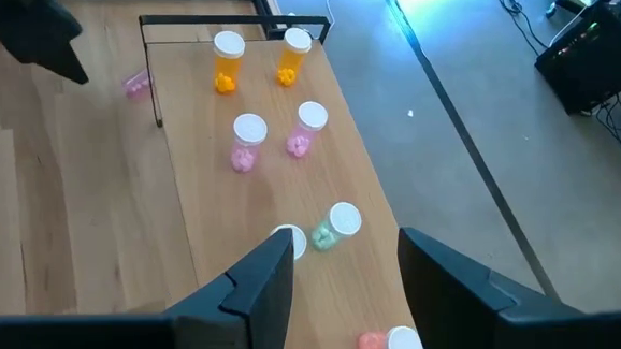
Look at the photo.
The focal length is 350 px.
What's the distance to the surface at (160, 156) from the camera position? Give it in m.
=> I'd say 0.467 m.
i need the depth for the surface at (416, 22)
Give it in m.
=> The depth is 2.260 m.
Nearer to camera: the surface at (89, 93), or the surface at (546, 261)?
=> Should be the surface at (89, 93).
